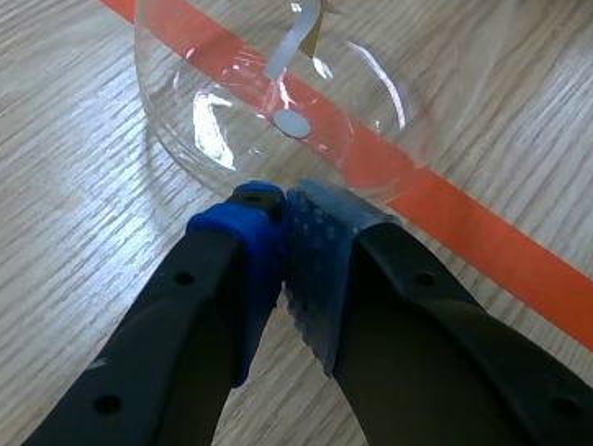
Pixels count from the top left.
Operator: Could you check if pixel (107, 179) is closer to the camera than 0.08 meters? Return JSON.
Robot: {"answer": false}
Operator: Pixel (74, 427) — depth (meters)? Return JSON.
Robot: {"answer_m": 0.064}
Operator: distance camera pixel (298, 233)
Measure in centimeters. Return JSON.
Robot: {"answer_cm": 11.9}
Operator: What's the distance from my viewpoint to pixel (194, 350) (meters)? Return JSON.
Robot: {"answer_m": 0.080}
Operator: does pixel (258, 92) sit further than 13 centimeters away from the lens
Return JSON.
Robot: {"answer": true}
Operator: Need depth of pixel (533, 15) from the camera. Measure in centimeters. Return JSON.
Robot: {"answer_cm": 24.5}
